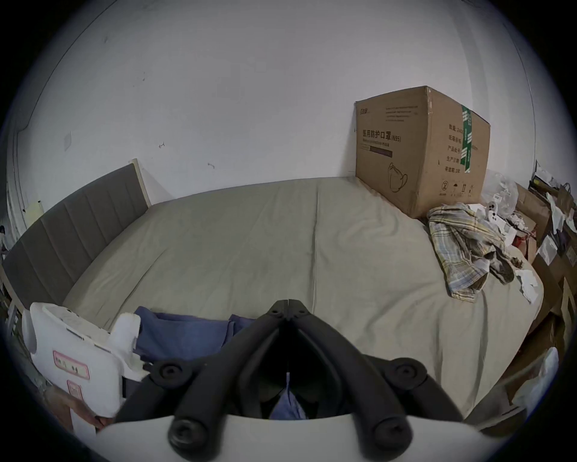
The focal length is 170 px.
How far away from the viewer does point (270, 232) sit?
1.715ft

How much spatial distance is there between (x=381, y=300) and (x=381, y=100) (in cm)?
82.9

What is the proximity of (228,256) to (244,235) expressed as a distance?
0.10 meters

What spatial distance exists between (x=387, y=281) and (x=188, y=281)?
466 millimetres

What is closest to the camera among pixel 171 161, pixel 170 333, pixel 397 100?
pixel 170 333

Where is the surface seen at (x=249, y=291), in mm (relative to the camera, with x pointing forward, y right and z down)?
(337, -80, 126)

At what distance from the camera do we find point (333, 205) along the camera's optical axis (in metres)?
0.66

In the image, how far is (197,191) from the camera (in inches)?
40.03

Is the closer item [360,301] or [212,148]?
[360,301]

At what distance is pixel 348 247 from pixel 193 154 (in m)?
1.02

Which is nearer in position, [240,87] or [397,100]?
[397,100]

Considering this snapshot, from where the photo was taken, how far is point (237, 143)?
0.90 metres

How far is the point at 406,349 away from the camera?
0.19 metres

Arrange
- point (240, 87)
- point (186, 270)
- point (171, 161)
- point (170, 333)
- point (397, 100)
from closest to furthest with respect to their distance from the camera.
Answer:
point (170, 333) → point (186, 270) → point (397, 100) → point (240, 87) → point (171, 161)

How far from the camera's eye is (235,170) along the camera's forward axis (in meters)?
0.98

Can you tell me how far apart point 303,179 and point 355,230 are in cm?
60.6

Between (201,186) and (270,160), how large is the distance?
1.596ft

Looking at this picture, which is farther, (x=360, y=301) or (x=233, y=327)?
(x=360, y=301)

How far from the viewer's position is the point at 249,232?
1.749 feet

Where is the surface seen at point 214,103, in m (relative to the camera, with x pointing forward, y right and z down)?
(0.749, -0.429, -0.741)

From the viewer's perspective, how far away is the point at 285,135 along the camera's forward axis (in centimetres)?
90.0

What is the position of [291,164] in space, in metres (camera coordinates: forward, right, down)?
(0.992, 0.020, -0.411)

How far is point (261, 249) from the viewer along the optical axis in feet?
1.51
